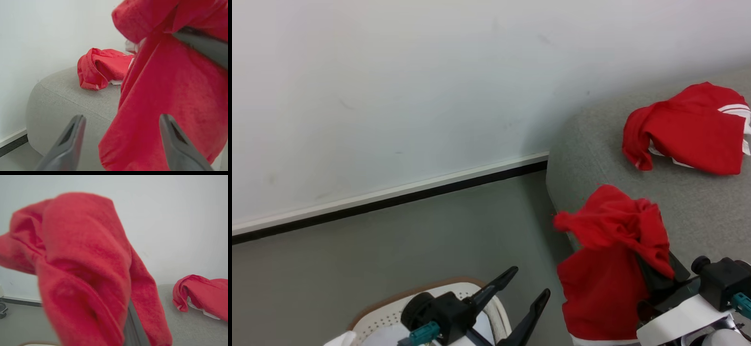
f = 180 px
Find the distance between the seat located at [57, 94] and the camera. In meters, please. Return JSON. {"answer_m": 0.515}
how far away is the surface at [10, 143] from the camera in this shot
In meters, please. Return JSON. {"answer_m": 0.689}
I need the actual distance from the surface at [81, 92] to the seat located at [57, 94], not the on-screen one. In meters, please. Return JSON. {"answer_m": 0.068}
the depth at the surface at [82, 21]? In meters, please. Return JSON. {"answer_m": 0.818}
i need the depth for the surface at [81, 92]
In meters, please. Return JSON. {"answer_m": 0.511}
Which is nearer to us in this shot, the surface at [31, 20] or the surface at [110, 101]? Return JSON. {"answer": "surface at [110, 101]"}
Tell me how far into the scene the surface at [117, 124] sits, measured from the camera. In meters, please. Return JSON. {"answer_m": 0.186}
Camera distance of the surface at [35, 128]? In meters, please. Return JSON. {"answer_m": 0.556}
